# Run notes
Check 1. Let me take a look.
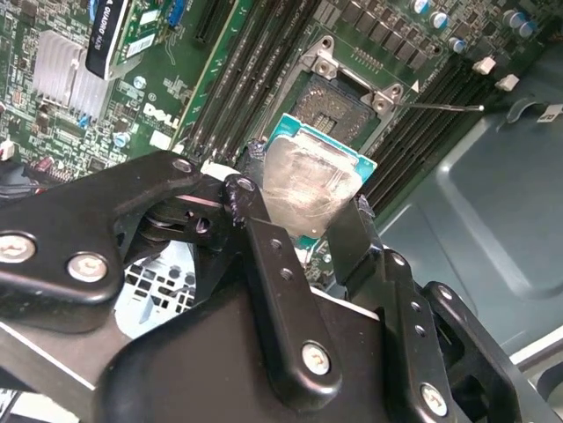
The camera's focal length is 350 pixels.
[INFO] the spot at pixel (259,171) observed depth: 13.1 centimetres
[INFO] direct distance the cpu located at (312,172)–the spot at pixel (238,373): 9.5 centimetres
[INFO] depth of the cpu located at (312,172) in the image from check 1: 14.2 centimetres
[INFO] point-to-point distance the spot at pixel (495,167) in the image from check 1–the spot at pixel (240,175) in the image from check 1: 17.9 centimetres
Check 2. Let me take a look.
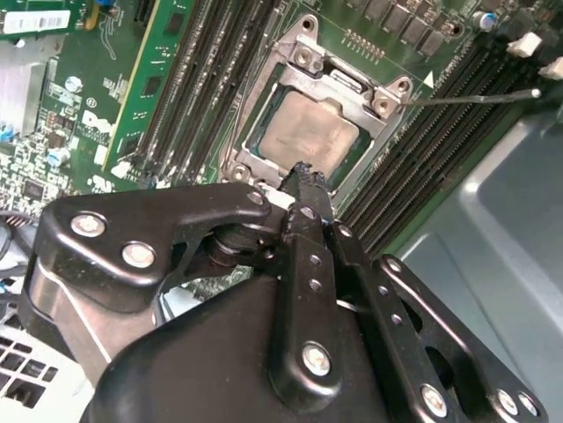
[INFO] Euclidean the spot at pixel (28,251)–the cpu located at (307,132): 20.4 centimetres
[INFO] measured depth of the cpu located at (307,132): 18.1 centimetres
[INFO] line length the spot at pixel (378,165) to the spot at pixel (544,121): 8.2 centimetres
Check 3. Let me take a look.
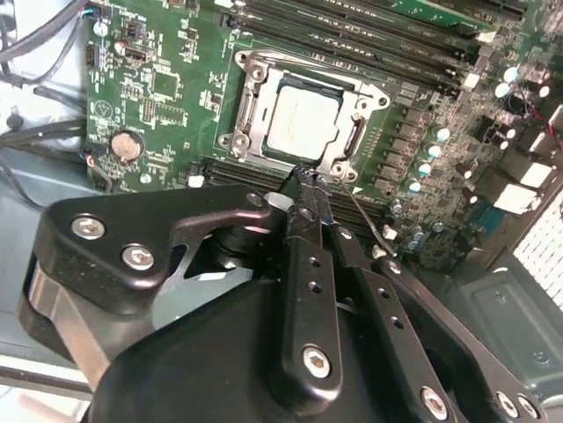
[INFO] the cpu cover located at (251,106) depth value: 22.5 centimetres
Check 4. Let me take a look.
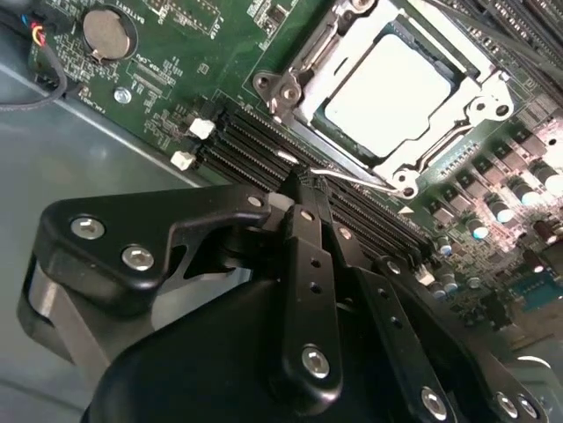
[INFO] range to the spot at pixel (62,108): 16.6 centimetres
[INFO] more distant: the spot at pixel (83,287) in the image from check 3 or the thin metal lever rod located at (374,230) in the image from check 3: the thin metal lever rod located at (374,230) in the image from check 3
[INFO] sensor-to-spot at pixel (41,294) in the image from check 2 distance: 6.8 centimetres
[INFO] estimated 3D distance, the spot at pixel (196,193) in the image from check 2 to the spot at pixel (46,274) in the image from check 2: 4.3 centimetres
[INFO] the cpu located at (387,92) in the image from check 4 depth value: 14.9 centimetres
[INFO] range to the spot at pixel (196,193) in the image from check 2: 9.9 centimetres
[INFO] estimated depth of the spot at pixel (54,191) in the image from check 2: 21.6 centimetres
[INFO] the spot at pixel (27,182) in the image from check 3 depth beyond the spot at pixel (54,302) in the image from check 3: 17.6 centimetres
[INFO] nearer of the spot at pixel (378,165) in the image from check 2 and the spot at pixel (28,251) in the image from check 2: the spot at pixel (378,165) in the image from check 2
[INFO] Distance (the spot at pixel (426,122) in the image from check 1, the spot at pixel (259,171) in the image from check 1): 16.2 centimetres
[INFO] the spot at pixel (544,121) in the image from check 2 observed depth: 17.2 centimetres
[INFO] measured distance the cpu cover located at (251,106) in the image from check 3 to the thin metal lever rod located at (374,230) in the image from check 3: 12.5 centimetres
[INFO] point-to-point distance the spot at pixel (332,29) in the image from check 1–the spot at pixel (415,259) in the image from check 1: 15.9 centimetres
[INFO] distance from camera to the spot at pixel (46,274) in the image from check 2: 6.5 centimetres
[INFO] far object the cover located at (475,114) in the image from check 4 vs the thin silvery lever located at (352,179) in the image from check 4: the thin silvery lever
